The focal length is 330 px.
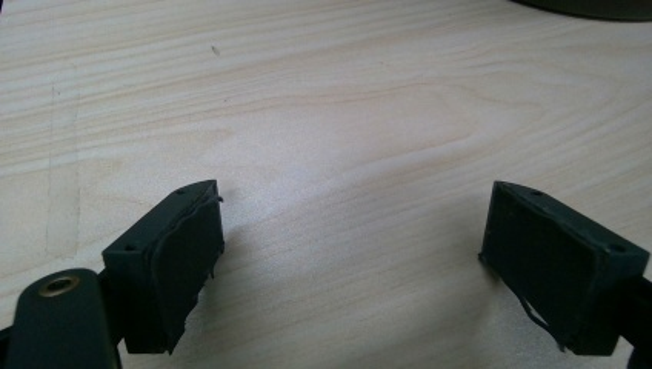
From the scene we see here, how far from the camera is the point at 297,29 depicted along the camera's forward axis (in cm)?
14.9

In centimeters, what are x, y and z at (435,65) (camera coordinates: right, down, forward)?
(4.6, -4.9, 13.8)

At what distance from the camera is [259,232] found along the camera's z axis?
10.7 centimetres

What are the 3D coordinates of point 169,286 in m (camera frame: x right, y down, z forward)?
(-0.031, 0.021, 0.067)

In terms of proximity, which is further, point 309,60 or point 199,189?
point 309,60

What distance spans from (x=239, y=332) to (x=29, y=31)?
0.537ft

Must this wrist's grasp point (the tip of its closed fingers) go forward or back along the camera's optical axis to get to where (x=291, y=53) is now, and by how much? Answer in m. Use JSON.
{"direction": "forward", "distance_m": 0.029}

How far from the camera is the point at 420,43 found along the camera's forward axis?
0.474 feet

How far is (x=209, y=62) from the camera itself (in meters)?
0.14

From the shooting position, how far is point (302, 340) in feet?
0.31

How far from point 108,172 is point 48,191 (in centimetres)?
2.0

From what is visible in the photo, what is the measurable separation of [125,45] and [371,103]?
0.11 m

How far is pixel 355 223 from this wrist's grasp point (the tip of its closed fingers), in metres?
0.008

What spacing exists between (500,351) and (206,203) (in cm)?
8.9

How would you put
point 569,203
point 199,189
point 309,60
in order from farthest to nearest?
point 309,60, point 569,203, point 199,189

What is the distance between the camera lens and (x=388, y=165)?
0.378 feet

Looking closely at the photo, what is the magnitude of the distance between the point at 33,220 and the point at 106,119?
0.137 feet

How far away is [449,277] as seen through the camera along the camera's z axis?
0.10m

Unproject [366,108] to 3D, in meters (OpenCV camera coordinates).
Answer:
(0.016, -0.029, 0.127)

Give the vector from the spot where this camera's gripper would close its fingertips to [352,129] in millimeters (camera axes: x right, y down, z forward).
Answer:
(0, -26, 9)

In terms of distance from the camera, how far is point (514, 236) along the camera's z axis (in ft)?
0.27

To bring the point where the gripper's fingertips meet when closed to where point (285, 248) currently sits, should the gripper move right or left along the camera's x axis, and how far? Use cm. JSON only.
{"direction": "left", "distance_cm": 2.3}

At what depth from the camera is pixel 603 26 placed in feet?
0.49

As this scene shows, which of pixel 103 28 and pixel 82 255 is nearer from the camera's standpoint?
pixel 82 255

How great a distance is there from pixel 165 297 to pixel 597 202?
0.426 feet

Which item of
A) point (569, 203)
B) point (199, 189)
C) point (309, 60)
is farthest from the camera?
point (309, 60)

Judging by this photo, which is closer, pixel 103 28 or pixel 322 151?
pixel 322 151
